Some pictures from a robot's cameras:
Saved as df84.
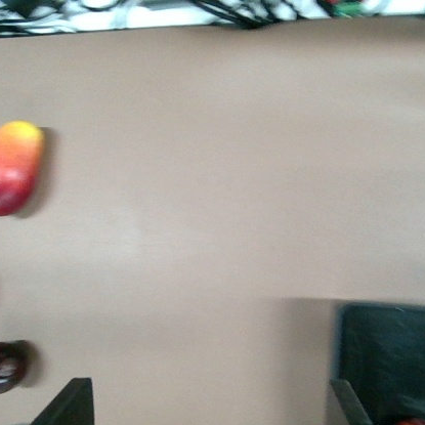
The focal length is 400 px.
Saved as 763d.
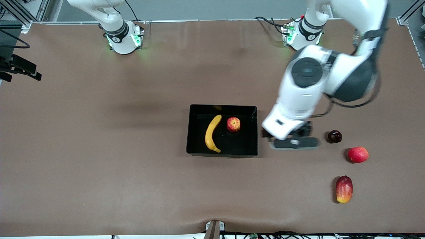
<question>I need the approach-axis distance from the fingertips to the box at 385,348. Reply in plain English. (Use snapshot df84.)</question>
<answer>Approximately 280 millimetres.</answer>
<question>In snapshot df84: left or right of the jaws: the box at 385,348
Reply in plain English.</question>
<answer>Going by the photo, right.</answer>
